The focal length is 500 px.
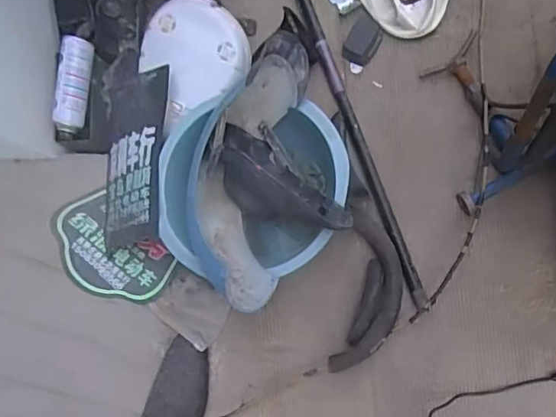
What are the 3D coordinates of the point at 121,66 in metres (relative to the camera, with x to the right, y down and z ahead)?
(-0.309, -0.284, 1.201)

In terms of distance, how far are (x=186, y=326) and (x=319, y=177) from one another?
1.328 ft

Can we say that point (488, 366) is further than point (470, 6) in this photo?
No

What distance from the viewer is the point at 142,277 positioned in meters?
1.11

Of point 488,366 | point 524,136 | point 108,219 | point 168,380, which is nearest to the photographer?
point 524,136

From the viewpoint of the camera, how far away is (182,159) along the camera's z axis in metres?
0.99

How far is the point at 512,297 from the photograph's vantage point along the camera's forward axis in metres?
0.92

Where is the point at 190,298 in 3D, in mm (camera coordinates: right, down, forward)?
(-170, 188, 1064)

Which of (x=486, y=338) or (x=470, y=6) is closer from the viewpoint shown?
(x=486, y=338)

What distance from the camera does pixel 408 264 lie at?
0.97 metres

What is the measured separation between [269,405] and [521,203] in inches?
25.56

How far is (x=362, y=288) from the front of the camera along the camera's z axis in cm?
102.1

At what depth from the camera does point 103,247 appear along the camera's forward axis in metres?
1.12

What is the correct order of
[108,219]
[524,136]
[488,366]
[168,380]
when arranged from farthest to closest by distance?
1. [108,219]
2. [168,380]
3. [488,366]
4. [524,136]

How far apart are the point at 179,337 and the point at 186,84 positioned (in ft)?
1.66

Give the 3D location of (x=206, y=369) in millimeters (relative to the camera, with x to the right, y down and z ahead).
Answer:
(-139, 327, 1029)

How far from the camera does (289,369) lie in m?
1.03

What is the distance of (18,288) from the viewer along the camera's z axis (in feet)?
3.85

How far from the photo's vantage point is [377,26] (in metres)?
1.10

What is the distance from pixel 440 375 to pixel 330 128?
51.9 cm

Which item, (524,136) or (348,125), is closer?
(524,136)

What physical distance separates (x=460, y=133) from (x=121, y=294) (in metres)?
0.77

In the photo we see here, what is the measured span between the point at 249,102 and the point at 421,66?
366 mm
